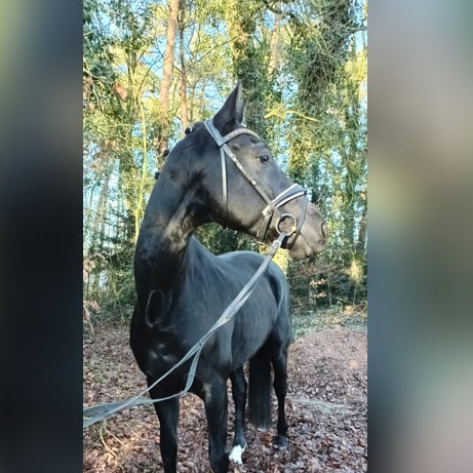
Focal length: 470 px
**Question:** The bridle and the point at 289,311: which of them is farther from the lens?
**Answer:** The point at 289,311

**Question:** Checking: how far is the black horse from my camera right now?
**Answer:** Approx. 2.23 m

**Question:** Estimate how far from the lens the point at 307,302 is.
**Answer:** Approx. 2.27 m

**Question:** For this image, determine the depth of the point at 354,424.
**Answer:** Approx. 2.16 m

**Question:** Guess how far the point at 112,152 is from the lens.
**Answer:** Approx. 2.05 m

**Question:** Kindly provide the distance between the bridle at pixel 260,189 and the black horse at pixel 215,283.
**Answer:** Approx. 0.51 m

